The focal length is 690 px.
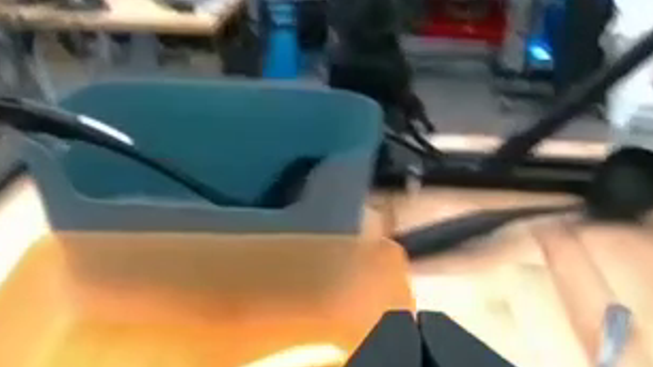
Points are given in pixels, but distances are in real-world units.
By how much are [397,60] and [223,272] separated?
311 millimetres

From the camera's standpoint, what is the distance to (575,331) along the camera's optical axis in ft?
1.678

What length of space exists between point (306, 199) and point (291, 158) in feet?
0.522

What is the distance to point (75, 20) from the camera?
6.854 feet

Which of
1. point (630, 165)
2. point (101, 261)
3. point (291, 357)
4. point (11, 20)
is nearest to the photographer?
point (291, 357)

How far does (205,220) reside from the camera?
19.86 inches

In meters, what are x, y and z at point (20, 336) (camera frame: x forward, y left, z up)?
(0.436, 0.193, -0.097)

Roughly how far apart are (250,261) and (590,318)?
0.878 ft

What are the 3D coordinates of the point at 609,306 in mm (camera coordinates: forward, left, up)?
(544, -229, -99)

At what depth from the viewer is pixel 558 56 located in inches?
152.97

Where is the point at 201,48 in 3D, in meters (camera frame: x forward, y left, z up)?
(2.228, 0.392, 0.424)

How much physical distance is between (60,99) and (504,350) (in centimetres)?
43.2

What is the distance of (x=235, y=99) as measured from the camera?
2.128 ft

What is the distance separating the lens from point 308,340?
485 mm

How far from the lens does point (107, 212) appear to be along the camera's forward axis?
51.0 centimetres

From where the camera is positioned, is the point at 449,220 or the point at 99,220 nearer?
the point at 99,220

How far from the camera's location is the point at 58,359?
1.493ft

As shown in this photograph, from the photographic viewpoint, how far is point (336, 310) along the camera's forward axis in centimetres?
50.5

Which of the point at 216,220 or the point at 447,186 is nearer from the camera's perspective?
the point at 216,220

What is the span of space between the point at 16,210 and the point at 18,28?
161.8 centimetres

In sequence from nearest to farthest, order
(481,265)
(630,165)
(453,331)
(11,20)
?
(453,331) → (481,265) → (630,165) → (11,20)

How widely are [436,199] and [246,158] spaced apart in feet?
0.684

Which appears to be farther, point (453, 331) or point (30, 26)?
point (30, 26)
